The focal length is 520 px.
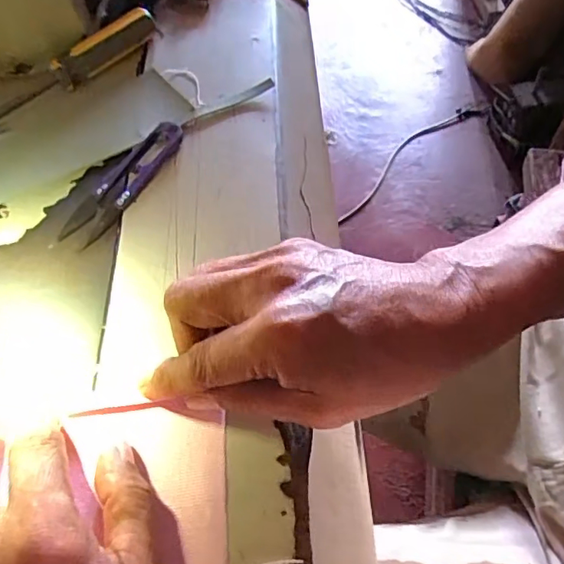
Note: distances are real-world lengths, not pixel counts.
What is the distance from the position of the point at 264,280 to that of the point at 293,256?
0.019 m

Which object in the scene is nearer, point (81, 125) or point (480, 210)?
point (81, 125)

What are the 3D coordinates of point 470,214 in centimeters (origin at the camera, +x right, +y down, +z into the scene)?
(43.3, -15.6, 120.5)

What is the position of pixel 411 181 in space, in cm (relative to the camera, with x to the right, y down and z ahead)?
(33.3, -25.9, 134.3)

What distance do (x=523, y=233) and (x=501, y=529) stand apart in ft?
0.771

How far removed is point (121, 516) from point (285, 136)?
9.57 inches

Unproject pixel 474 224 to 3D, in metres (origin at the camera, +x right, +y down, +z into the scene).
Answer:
(0.436, -0.129, 1.183)

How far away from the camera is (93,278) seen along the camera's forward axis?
0.284 m

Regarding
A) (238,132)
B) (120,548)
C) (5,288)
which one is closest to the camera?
(120,548)

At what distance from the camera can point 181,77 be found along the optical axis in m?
0.371

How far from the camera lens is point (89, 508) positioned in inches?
8.57

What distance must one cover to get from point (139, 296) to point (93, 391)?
0.056 meters

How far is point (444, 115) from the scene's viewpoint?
1447 mm

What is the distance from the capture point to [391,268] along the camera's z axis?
219 mm

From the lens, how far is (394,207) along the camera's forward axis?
51.36 inches

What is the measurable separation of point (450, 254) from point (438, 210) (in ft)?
3.594

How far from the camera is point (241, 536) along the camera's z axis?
21.1 centimetres

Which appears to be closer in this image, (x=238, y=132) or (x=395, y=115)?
(x=238, y=132)

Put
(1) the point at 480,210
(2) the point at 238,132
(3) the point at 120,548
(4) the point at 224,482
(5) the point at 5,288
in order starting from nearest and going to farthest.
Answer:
(3) the point at 120,548
(4) the point at 224,482
(5) the point at 5,288
(2) the point at 238,132
(1) the point at 480,210

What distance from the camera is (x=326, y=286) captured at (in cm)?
19.8

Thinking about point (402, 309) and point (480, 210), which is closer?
point (402, 309)

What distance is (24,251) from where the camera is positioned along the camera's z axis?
297 millimetres

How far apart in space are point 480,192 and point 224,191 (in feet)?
3.632
